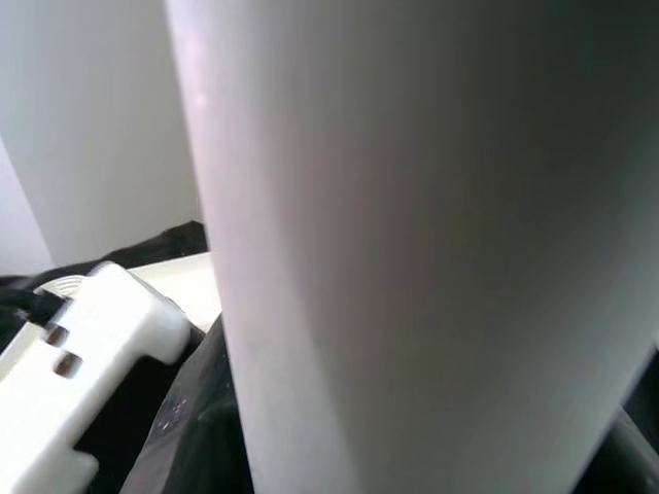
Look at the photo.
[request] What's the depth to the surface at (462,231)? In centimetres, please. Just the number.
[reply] 4.7
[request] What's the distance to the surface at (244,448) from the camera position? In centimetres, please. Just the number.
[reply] 6.7
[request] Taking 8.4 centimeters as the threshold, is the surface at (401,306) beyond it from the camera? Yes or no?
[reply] No
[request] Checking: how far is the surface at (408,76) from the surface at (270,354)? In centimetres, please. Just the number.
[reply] 4.0
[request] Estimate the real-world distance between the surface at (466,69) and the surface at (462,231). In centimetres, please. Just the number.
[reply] 1.7
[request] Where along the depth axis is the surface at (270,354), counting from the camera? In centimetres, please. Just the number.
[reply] 5.9
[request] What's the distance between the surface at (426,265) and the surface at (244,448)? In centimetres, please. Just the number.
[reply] 4.3
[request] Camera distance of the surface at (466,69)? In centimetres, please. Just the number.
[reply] 4.3
